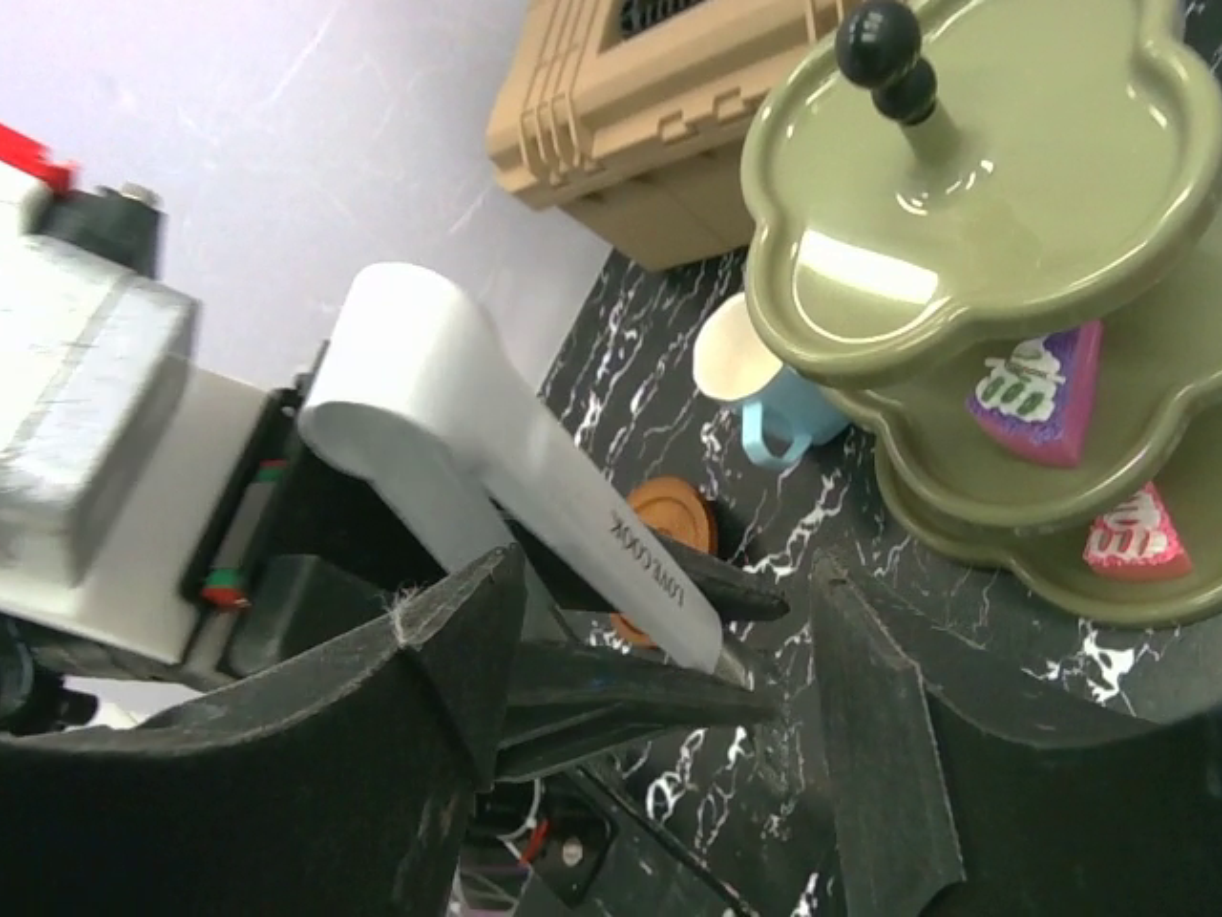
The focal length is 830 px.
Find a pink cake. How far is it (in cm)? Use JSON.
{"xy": [1137, 533], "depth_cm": 43.0}
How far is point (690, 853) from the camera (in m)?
0.566
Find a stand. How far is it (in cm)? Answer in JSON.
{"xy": [1039, 172], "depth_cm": 30.3}
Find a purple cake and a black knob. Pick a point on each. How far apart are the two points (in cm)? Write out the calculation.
Purple cake: pixel (1035, 392), depth ≈ 35.7 cm
Black knob: pixel (886, 48), depth ≈ 27.3 cm
Difference in the image plane ≈ 13.5 cm
Depth difference = 35.7 - 27.3 = 8.4 cm
Distance = √(difference in the image plane² + depth difference²) = √(13.5² + 8.4²) = 15.9 cm
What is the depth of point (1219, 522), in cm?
43.8
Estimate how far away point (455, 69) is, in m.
0.772
